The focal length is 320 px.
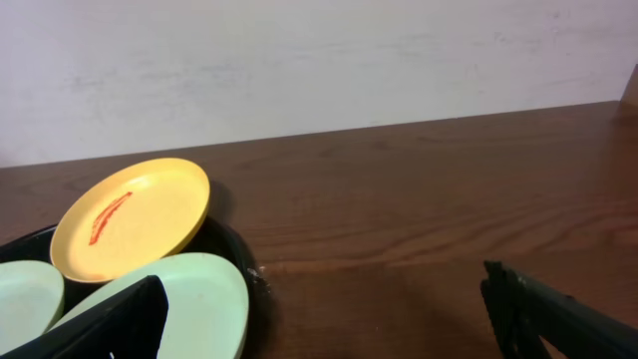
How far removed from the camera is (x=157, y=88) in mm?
570

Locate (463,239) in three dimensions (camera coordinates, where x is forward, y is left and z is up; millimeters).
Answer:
(338, -154, -65)

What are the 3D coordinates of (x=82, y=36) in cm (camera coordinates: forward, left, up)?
(52.3, 38.2, 23.2)

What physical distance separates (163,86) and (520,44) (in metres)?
0.629

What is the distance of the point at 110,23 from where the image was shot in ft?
1.687

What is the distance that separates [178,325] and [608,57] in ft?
2.574

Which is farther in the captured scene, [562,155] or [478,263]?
[562,155]

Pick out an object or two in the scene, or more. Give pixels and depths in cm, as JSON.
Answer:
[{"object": "mint plate", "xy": [194, 293], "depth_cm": 29.2}, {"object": "yellow plate", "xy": [131, 216], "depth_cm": 39.6}]

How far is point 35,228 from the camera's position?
44.4cm

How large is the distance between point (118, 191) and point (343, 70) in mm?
399

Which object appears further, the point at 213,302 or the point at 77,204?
the point at 77,204

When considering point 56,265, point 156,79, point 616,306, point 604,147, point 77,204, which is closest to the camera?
point 616,306

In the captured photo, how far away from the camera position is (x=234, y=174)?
0.521m

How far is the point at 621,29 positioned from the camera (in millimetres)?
550

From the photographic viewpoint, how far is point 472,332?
0.250 metres

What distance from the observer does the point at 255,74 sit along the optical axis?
566mm

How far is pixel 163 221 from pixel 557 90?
2.317 ft

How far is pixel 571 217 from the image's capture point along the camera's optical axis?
349mm
